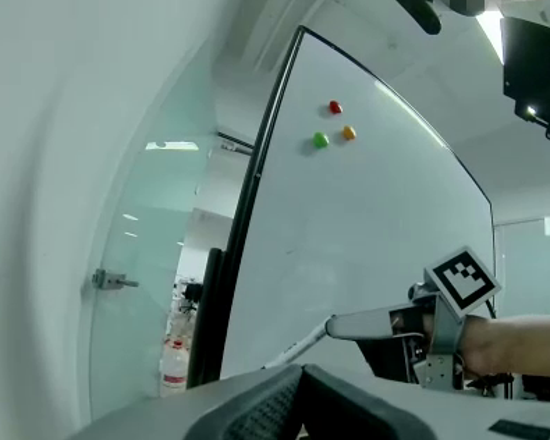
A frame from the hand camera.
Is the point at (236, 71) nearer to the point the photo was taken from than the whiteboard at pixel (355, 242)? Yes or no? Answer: no
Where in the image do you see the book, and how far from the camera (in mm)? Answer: I can't find the book in this picture.
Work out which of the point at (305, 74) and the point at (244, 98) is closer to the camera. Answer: Should be the point at (305, 74).
